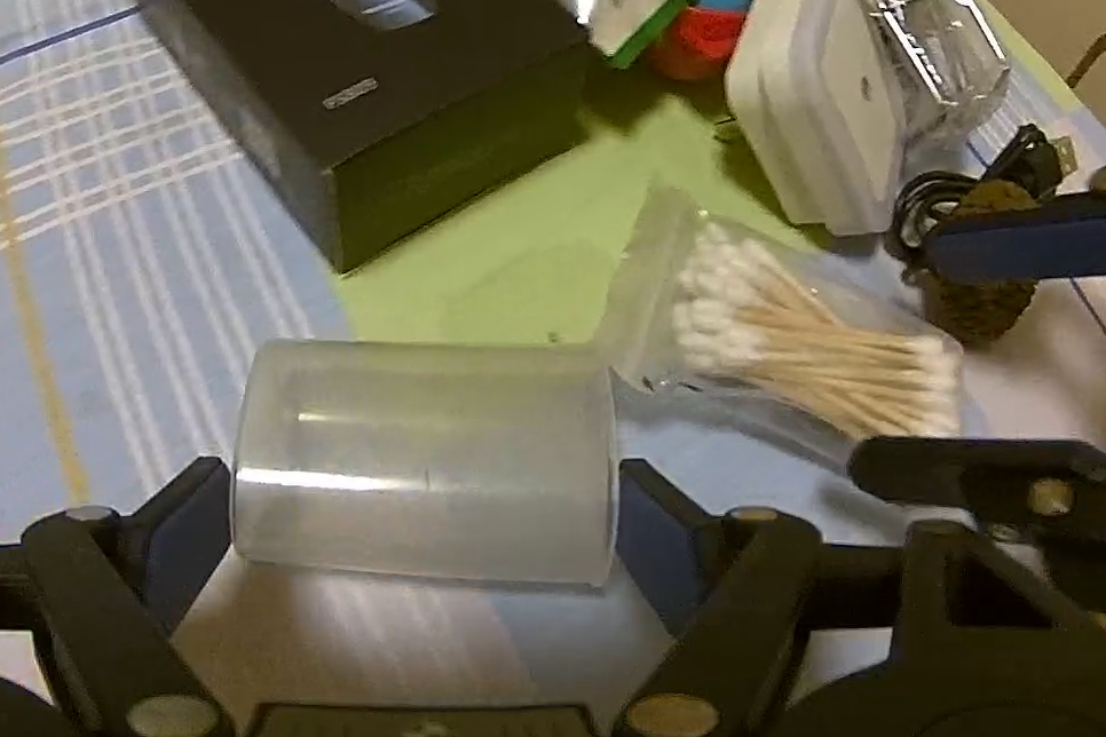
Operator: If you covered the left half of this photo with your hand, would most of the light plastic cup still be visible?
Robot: no
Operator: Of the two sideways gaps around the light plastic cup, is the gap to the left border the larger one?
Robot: no
